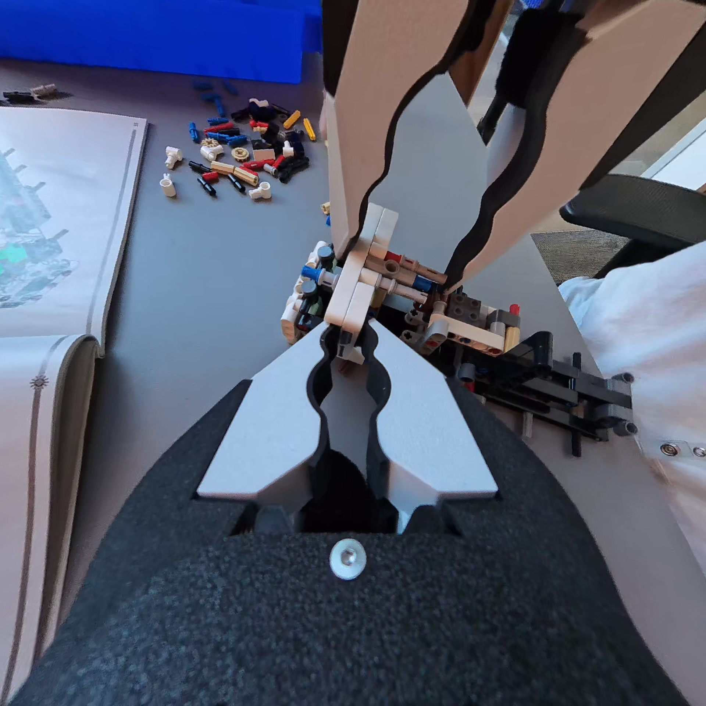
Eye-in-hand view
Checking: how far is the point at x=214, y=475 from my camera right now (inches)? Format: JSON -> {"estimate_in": 2.6}
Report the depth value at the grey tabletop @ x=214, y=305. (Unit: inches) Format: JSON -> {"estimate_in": 7.2}
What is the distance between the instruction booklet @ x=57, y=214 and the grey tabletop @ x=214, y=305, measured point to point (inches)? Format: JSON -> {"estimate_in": 4.6}
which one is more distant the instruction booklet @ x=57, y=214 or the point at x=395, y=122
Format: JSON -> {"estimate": "instruction booklet @ x=57, y=214"}
